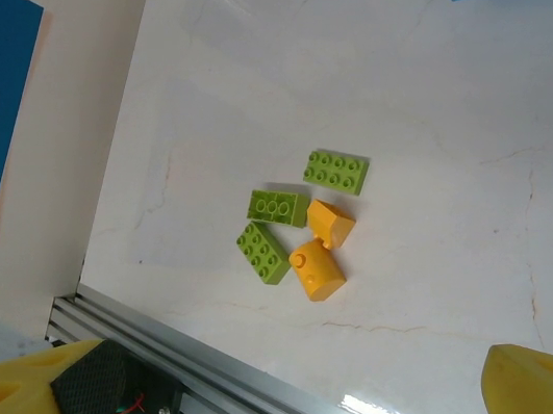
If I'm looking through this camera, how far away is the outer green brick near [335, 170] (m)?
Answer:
0.384
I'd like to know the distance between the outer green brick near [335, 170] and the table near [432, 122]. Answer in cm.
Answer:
9.5
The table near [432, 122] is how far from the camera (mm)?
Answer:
337
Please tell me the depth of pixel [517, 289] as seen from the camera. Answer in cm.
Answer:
27.0
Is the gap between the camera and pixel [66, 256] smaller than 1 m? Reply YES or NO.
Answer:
YES
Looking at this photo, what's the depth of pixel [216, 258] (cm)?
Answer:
48.6
